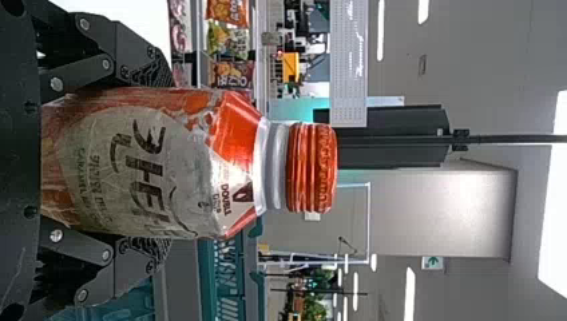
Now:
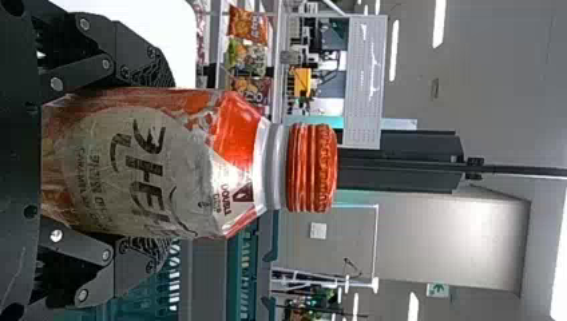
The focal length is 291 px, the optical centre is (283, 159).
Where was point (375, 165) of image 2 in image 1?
[363, 142]
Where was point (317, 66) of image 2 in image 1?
[305, 50]
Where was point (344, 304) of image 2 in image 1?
[344, 284]
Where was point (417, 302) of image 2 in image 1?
[414, 276]
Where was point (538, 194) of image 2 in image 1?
[524, 162]
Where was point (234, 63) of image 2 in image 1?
[215, 48]
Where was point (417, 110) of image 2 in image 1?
[406, 86]
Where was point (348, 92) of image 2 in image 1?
[333, 73]
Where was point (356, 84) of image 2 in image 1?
[340, 65]
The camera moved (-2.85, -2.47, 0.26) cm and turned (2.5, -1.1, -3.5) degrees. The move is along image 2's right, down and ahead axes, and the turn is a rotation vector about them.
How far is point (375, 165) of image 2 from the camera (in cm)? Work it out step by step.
In image 1: (363, 142)
Lens distortion: small
Corrected for the turn = (363, 142) rotated by (-2.5, 1.1, 3.5) degrees = (369, 160)
Disparity in x = 369 - 375 = -6 px, too small to triangulate
Estimated depth ≈ 149.8 cm
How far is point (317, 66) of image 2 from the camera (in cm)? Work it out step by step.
In image 1: (305, 50)
Lens distortion: small
Corrected for the turn = (305, 50) rotated by (-2.5, 1.1, 3.5) degrees = (316, 66)
Disparity in x = 316 - 317 = -1 px, too small to triangulate
Estimated depth ≈ 887.2 cm
